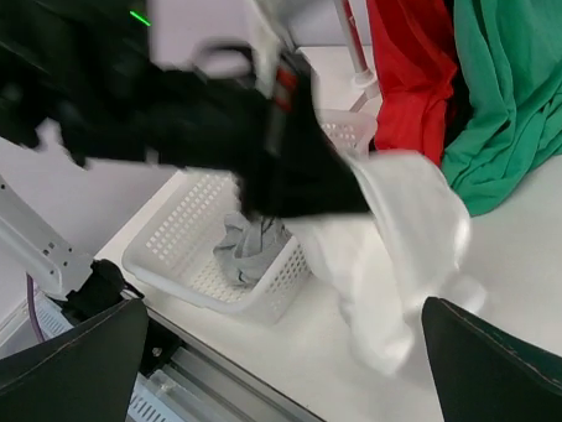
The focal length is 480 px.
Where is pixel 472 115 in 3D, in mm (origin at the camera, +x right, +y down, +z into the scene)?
(256, -127, 653)

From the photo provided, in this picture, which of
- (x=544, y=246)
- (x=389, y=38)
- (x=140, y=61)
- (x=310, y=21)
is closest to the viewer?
(x=140, y=61)

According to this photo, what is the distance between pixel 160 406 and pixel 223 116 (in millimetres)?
457

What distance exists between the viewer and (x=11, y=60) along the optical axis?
0.269 meters

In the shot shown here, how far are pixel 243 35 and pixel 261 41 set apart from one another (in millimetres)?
932

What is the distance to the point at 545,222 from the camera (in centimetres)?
57.1

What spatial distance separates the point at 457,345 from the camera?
0.118 m

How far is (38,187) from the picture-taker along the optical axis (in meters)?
0.884

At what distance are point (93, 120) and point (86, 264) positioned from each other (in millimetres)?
377

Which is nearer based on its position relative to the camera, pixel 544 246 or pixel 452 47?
pixel 544 246

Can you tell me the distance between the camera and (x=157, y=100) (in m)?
0.278

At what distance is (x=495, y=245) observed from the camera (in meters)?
0.576

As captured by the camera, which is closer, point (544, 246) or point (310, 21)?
point (544, 246)

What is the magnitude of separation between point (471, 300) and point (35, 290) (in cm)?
81.2

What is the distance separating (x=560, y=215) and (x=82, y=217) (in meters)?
0.820

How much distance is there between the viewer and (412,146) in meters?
0.667

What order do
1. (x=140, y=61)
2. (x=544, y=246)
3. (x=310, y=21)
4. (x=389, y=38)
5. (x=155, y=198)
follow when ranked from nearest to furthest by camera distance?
(x=140, y=61), (x=544, y=246), (x=389, y=38), (x=155, y=198), (x=310, y=21)

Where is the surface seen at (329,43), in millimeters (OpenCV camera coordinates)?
(114, -385, 1149)

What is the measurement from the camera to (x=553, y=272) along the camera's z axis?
0.520 m

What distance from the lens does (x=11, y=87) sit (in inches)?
10.78

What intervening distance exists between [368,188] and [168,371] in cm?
43.9

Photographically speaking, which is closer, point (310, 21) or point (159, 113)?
point (159, 113)

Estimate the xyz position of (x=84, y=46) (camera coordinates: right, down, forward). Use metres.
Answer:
(-0.094, -0.079, 0.238)
